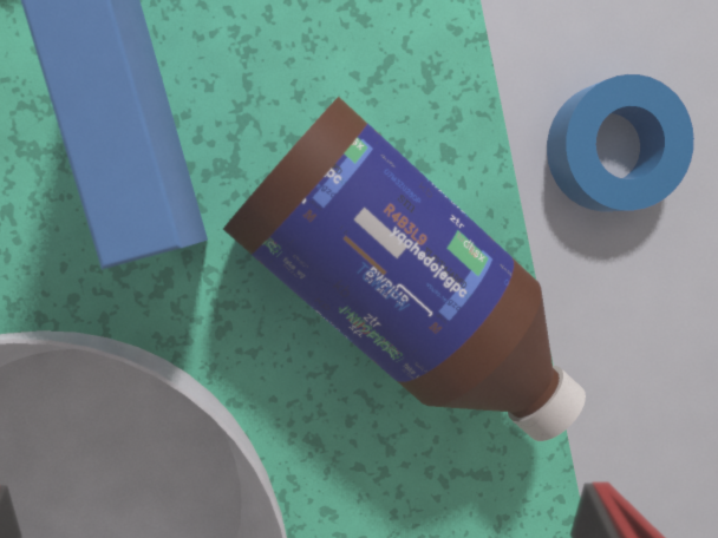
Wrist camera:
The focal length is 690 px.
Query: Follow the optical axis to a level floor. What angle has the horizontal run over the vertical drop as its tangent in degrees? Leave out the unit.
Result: 11
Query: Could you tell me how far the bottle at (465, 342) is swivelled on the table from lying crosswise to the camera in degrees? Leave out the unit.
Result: 42
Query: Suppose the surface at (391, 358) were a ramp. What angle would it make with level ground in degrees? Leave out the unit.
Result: 58
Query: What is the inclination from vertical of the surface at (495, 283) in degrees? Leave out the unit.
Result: 61
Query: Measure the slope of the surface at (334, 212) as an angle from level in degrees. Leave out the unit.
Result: 6
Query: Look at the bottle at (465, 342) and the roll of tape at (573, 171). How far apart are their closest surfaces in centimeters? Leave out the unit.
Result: 4.9
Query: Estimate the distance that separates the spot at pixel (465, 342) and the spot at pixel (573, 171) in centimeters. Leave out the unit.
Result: 10.5
